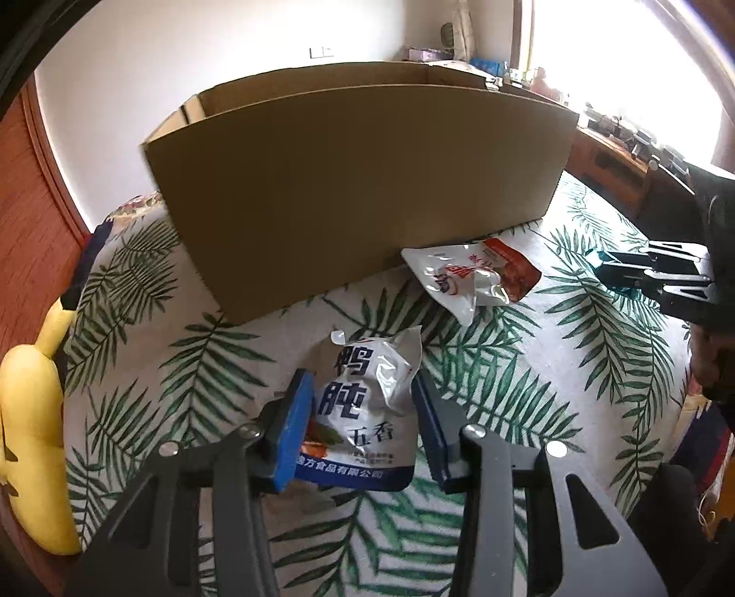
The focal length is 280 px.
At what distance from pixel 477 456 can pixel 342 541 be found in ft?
0.261

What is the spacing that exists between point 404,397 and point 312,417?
4.0 cm

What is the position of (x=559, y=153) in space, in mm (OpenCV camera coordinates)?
(168, -131, 174)

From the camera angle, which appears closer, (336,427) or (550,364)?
(336,427)

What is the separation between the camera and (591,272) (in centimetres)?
19.7

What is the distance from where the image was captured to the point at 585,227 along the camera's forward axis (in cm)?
24.3

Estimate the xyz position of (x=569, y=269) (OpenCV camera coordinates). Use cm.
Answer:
(17.9, -3.1, 19.9)

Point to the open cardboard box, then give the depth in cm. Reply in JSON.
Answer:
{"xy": [359, 183], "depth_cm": 12.8}

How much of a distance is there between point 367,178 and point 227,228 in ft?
0.231

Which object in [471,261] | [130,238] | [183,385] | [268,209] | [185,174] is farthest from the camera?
[130,238]

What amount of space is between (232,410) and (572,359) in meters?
0.209

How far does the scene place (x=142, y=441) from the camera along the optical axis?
11.4 cm

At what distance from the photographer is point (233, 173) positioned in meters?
0.096

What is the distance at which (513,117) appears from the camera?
0.421 ft

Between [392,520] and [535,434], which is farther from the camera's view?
[535,434]

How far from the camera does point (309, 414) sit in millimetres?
106

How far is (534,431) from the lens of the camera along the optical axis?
0.122 metres

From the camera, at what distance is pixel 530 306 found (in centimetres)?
17.4

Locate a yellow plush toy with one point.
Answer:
(32, 436)
